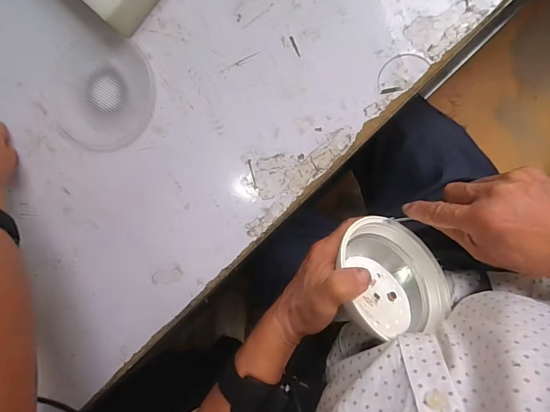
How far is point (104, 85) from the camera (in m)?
0.37
